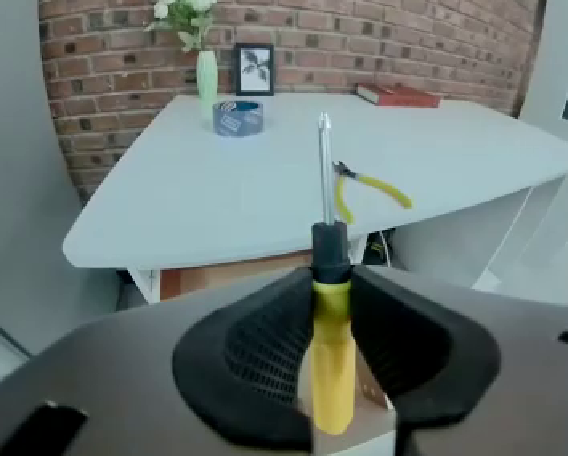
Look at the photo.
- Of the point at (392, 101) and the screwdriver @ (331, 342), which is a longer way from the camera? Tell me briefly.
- The point at (392, 101), it's more distant.
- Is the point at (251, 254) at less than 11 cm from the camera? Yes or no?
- No.
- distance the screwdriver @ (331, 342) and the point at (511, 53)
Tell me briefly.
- Roughly 157.3 cm.
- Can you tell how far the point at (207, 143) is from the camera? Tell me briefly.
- Around 36.7 cm.
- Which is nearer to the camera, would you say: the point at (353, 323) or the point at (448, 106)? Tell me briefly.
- The point at (353, 323) is closer to the camera.
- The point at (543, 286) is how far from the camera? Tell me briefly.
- Somewhere near 85.6 cm.
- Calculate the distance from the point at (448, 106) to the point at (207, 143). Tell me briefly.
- ~84.6 cm
